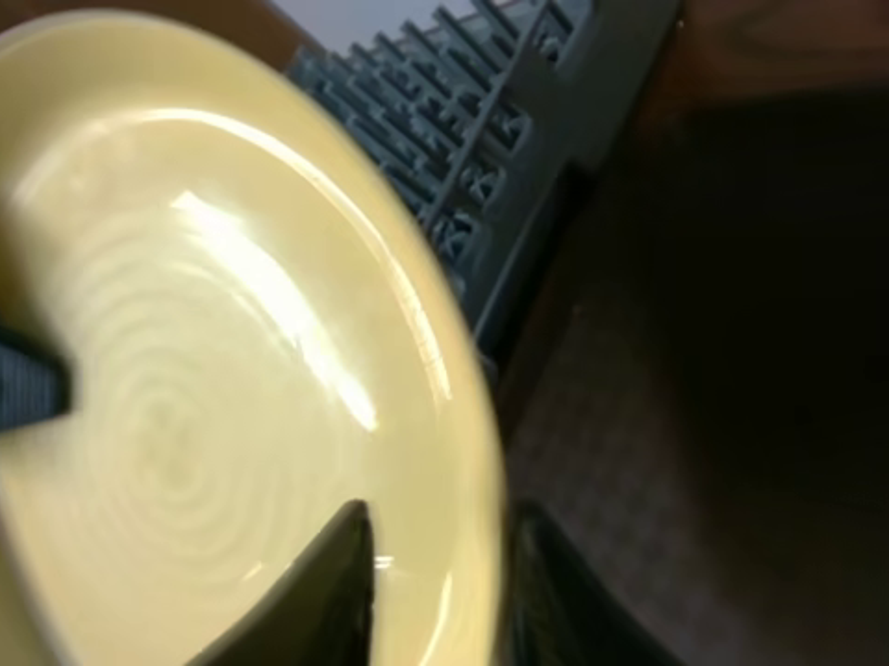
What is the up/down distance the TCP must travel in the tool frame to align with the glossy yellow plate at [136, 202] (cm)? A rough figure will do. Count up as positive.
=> 4
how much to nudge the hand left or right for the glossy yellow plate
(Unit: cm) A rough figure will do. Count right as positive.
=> -7
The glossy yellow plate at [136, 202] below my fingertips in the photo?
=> no
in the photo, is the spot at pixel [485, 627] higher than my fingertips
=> no
